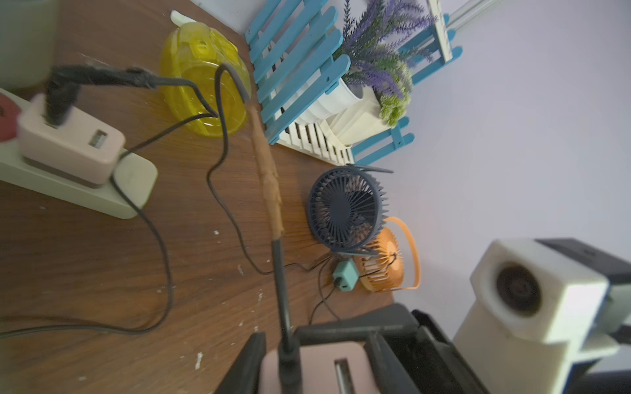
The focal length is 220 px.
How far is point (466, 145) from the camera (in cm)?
54.9
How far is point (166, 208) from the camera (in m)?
0.237
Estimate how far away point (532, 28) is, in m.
0.479
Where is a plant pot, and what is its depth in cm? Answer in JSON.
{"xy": [358, 122], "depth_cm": 48.0}
